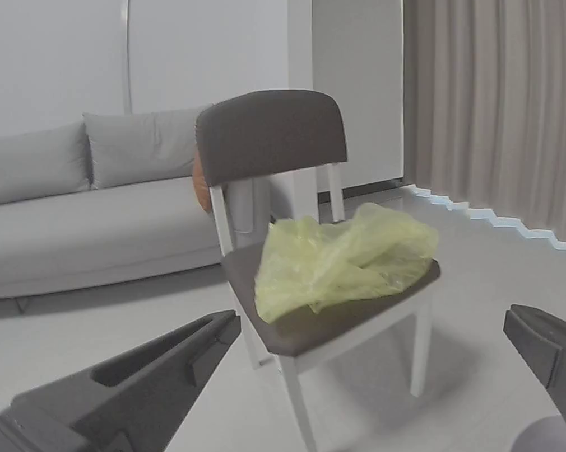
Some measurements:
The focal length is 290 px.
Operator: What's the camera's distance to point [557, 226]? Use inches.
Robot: The range from the camera to point [557, 226] is 45.2 inches.
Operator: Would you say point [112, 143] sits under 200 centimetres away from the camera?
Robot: yes
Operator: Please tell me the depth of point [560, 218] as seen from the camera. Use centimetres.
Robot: From where the picture was taken, point [560, 218] is about 112.2 centimetres away.
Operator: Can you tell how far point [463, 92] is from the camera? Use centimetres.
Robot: From the viewpoint of this photo, point [463, 92] is 153.5 centimetres away.
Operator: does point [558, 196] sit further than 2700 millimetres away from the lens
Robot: no
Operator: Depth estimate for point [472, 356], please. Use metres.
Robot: Point [472, 356] lies at roughly 0.772 metres from the camera.
